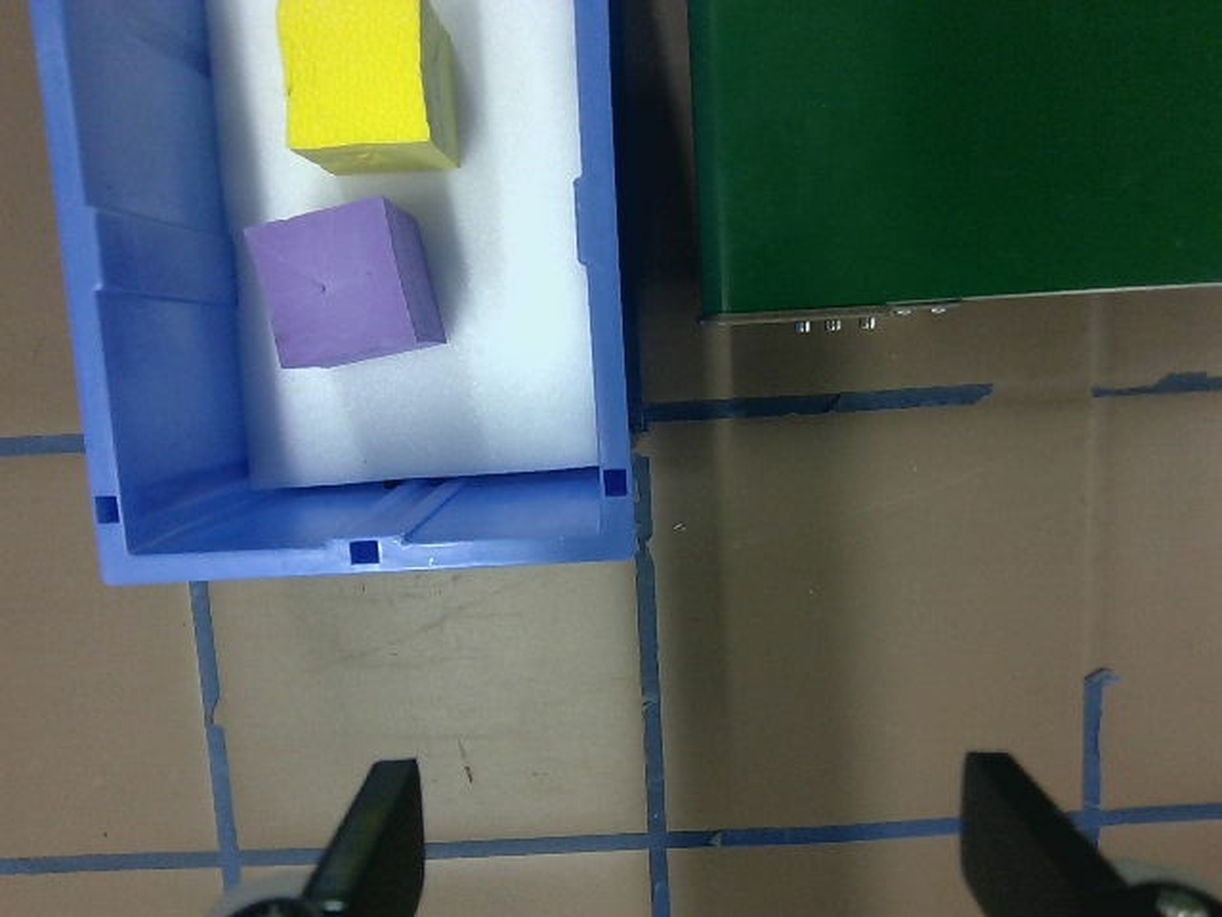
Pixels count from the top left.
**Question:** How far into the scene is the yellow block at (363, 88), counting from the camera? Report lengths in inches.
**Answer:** 13.9 in

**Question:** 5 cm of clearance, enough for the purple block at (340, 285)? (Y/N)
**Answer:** N

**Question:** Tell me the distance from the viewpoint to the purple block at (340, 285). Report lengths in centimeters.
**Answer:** 36.9 cm

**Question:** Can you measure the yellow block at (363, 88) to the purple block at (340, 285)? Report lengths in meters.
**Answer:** 0.078 m

